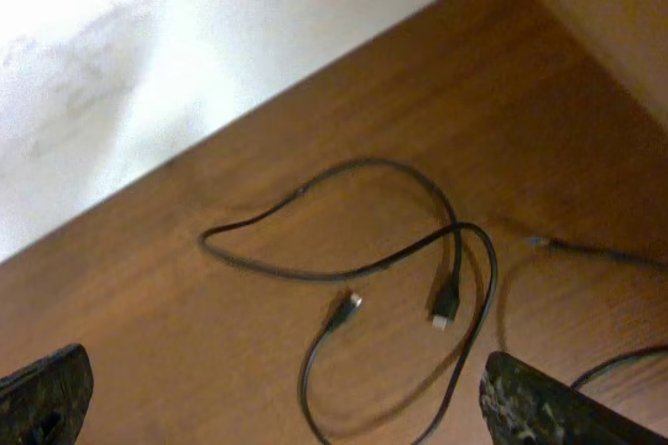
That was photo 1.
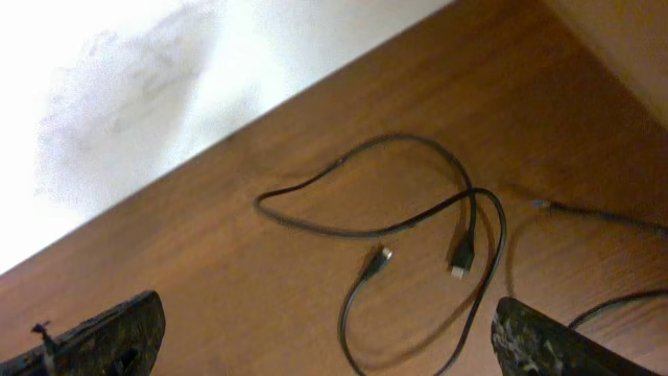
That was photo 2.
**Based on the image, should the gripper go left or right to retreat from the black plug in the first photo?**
left

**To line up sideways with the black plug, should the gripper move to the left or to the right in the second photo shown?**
right

